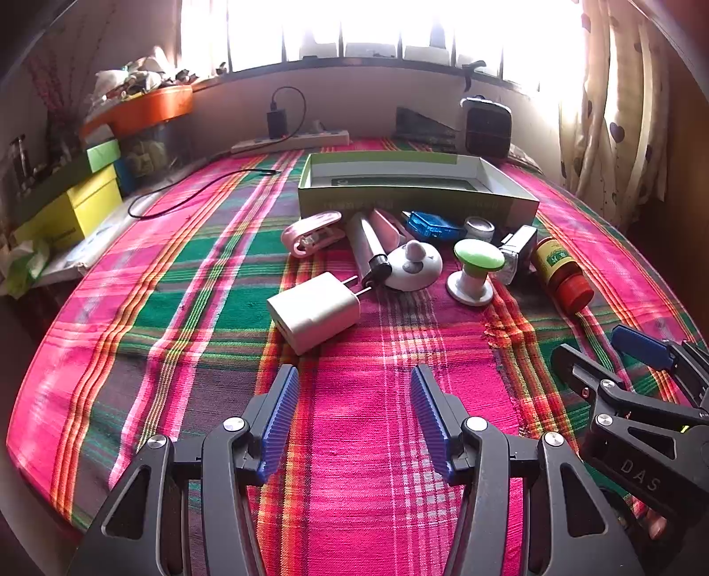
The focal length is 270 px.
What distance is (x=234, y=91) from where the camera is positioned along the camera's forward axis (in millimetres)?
475

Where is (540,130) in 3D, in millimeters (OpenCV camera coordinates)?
(533, -489, 532)

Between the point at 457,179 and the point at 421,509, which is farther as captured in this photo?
the point at 457,179

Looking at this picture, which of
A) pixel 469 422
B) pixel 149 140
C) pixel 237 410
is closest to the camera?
pixel 469 422

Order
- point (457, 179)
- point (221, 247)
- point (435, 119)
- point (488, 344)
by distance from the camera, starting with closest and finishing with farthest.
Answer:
1. point (488, 344)
2. point (221, 247)
3. point (457, 179)
4. point (435, 119)

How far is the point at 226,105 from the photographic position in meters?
0.495

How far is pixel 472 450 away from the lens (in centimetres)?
6.5

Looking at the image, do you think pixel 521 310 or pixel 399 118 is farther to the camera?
pixel 399 118

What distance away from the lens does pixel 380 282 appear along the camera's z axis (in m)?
0.171

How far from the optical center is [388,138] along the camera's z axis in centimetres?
57.5

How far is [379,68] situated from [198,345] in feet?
2.220

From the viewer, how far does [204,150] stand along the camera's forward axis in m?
0.561

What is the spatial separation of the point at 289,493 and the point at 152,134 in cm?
66.7

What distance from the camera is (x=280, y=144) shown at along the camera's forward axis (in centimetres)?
48.9

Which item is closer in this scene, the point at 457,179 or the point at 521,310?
the point at 521,310

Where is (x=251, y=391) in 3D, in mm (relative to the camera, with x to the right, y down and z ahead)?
(-50, 44, 122)

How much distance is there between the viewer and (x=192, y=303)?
16.8 centimetres

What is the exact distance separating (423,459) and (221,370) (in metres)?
0.108

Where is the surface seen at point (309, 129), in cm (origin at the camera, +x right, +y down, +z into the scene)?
(-10.9, -41.7, 56.2)

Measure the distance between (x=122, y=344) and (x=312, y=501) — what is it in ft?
0.517

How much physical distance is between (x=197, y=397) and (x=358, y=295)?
0.359ft

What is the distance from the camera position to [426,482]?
0.090m

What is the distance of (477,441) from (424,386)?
32 mm
